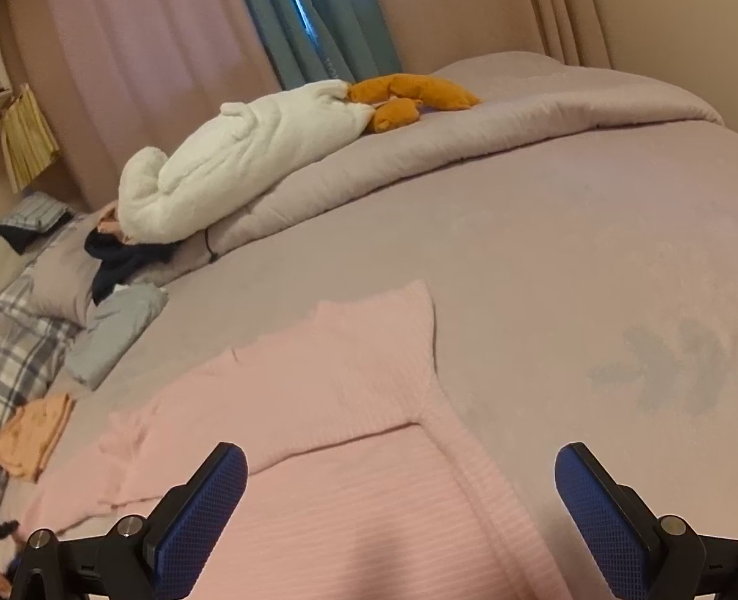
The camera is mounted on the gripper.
Tell me the distance between the camera and the spot at (541, 243).
36.0 centimeters

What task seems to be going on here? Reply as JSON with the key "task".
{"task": "laying out or folding a pink garment on a bed"}

The spot at (453, 418) is less than 56 centimeters from camera, true?
yes

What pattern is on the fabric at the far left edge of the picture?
Plaid checks

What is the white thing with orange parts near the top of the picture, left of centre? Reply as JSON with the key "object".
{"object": "plush toy"}

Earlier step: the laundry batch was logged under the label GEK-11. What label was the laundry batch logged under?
The laundry batch was logged under the label GEK-11.

Along the viewing direction, how far away is the bed at (649, 262)?
27.9 centimeters

Judge whether the spot at (186, 134) lies more than 220 centimeters away from the camera.
no

